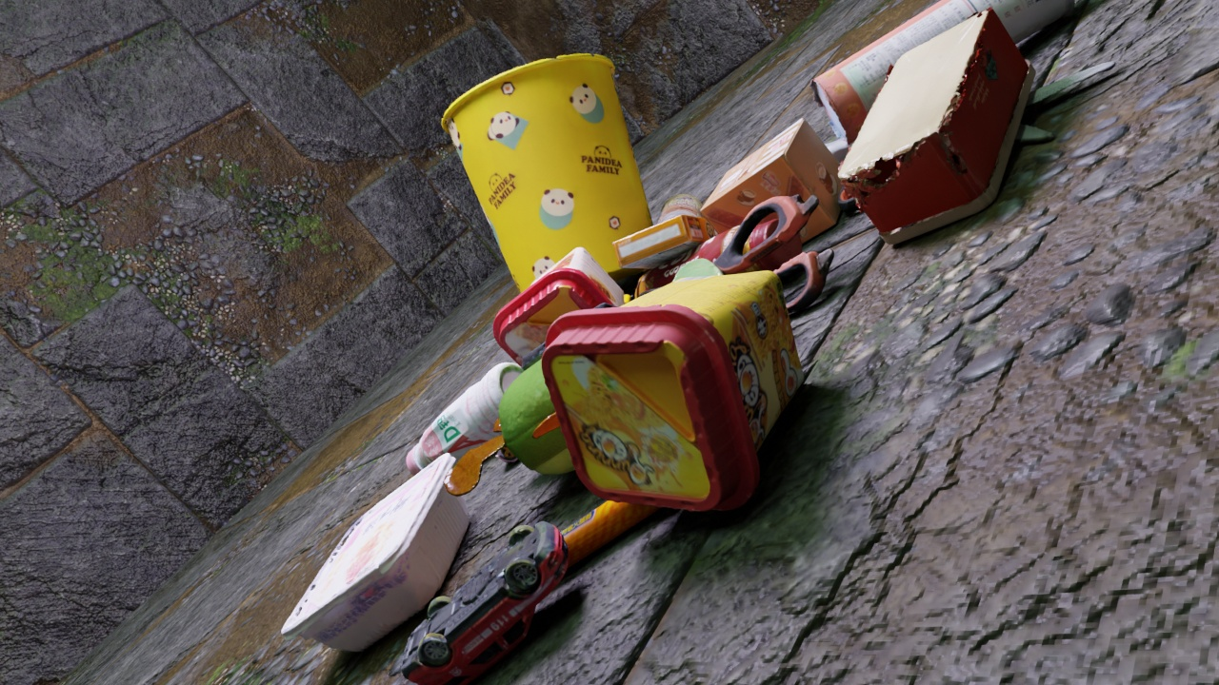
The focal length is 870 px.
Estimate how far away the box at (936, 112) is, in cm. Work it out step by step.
Edges: (846, 193), (1034, 70)
True span across the view ≈ 15.5 cm
Apparent span = sqrt((1034 - 846)^2 + (193 - 70)^2) = 225 px
Depth = focal length * true span / apparent span = 870 * 15.5 / 225 = 59.9 cm
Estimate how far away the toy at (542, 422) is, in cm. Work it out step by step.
Edges: (584, 249), (448, 490)
True span across the view ≈ 20.8 cm
Apparent span = sqrt((584 - 448)^2 + (490 - 249)^2) = 277 px
Depth = focal length * true span / apparent span = 870 * 20.8 / 277 = 65.3 cm
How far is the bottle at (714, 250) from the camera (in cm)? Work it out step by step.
Edges: (634, 293), (800, 235)
True span across the view ≈ 15.3 cm
Apparent span = sqrt((800 - 634)^2 + (293 - 235)^2) = 176 px
Depth = focal length * true span / apparent span = 870 * 15.3 / 176 = 75.6 cm
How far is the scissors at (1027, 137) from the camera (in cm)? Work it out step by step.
Edges: (828, 148), (1114, 66)
True span across the view ≈ 23.0 cm
Apparent span = sqrt((1114 - 828)^2 + (148 - 66)^2) = 298 px
Depth = focal length * true span / apparent span = 870 * 23.0 / 298 = 67.1 cm
